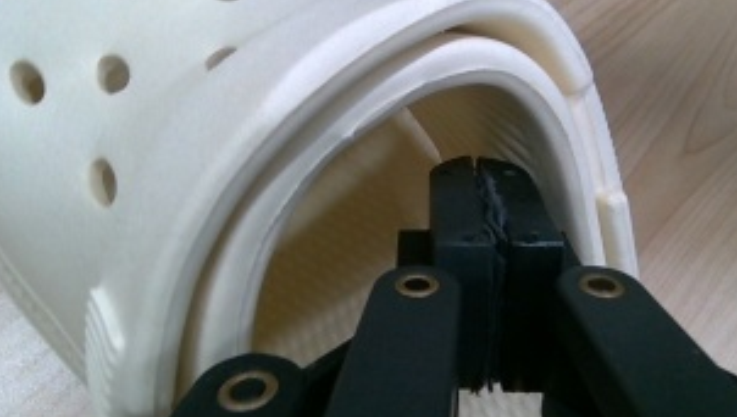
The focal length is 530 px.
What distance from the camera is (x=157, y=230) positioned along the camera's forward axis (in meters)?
0.063

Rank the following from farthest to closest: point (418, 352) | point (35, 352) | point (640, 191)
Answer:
1. point (640, 191)
2. point (35, 352)
3. point (418, 352)

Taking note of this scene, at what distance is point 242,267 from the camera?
0.065 meters

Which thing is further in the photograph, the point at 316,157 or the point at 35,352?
the point at 35,352

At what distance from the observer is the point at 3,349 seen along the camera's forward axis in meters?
0.141

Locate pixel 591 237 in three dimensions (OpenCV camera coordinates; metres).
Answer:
(0.038, 0.005, 0.086)

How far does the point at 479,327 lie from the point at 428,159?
0.080 metres

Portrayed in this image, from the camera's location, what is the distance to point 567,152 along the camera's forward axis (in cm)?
8.7

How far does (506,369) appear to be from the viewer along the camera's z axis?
8.4cm

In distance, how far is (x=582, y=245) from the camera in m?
0.085

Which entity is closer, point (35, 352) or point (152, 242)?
point (152, 242)

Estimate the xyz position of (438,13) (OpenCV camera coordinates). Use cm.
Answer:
(0.9, -2.4, 6.5)

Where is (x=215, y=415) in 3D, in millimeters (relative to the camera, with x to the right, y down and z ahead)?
(-15, 21, 56)

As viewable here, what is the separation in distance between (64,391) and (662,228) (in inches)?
7.26

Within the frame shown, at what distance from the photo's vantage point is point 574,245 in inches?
3.41

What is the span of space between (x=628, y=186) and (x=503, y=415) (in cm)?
8.9

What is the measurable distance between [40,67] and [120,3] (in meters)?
0.017

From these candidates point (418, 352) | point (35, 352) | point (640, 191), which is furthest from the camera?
point (640, 191)

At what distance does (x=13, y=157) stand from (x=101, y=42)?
0.024 meters

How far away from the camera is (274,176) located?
0.062m

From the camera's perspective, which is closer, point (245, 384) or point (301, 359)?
point (245, 384)

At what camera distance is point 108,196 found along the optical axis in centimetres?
8.9
